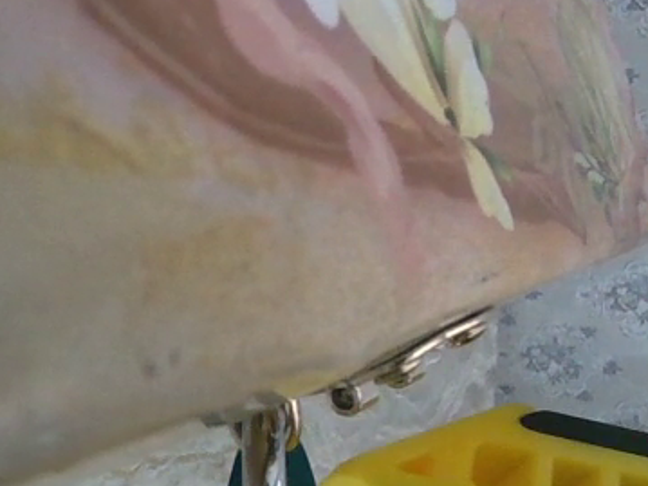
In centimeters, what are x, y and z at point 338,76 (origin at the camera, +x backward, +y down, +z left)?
(-8.0, -1.8, -0.1)

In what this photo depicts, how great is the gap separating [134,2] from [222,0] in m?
0.01

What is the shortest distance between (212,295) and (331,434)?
30.0cm

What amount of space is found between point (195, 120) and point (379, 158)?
0.03 metres

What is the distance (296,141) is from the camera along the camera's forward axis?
0.234ft

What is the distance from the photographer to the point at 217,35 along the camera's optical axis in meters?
0.07

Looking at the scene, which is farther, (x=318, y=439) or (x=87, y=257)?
(x=318, y=439)

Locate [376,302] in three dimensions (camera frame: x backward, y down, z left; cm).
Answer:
(-7.9, 0.7, -0.6)

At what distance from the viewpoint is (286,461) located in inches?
3.11

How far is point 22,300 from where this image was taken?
4.8cm

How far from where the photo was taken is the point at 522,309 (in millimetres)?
605

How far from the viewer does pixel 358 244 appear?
0.253 ft

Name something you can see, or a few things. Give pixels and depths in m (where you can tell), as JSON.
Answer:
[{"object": "brass hasp", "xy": [410, 369]}, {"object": "silver shackle", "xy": [266, 477], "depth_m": 0.075}, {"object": "box", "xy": [42, 215], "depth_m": 0.049}]

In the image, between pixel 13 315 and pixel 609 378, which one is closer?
pixel 13 315

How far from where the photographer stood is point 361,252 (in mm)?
77

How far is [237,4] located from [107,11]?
16 millimetres

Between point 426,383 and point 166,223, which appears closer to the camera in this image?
point 166,223

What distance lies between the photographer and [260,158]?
0.07 meters
